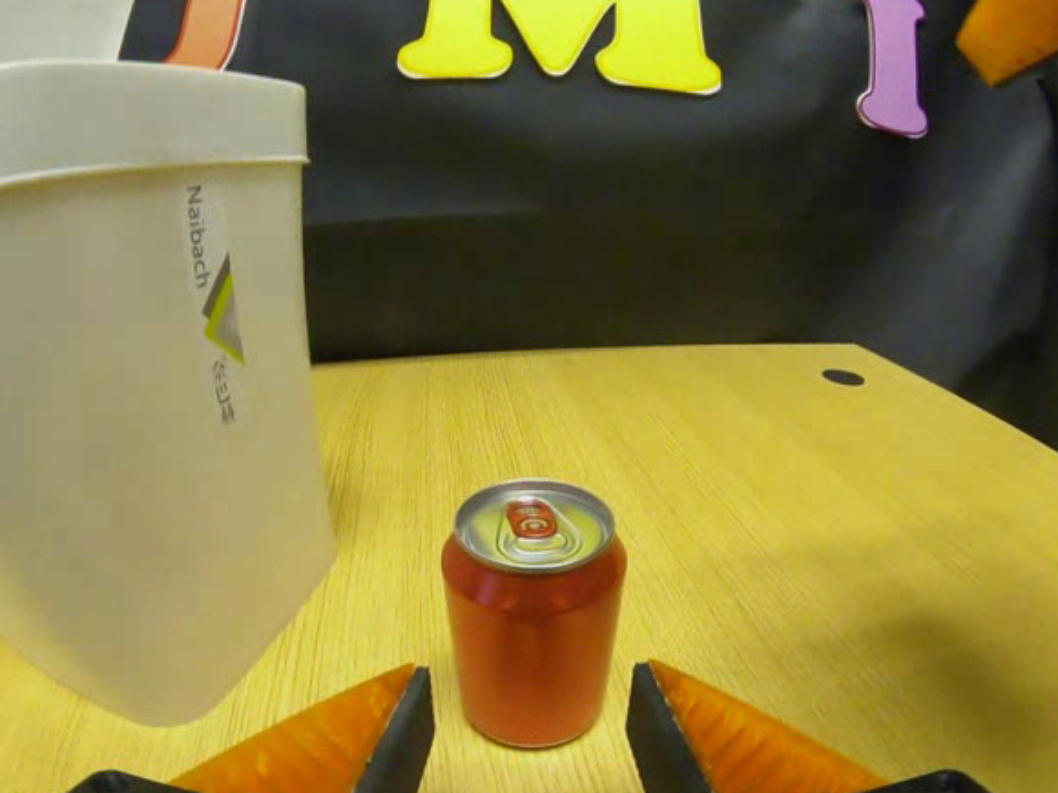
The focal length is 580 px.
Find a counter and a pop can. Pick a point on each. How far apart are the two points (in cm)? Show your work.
Counter: pixel (949, 538), depth ≈ 32.8 cm
Pop can: pixel (533, 615), depth ≈ 16.1 cm
Offset across the image ≈ 28.3 cm
Depth offset = 32.8 - 16.1 = 16.7 cm
Straight-line distance = √(offset across the image² + depth offset²) = √(28.3² + 16.7²) = 32.9 cm
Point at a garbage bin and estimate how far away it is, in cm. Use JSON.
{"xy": [84, 370], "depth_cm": 13.1}
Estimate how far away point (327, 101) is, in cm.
44.4
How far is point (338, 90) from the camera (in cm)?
44.1
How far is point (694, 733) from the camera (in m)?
0.107
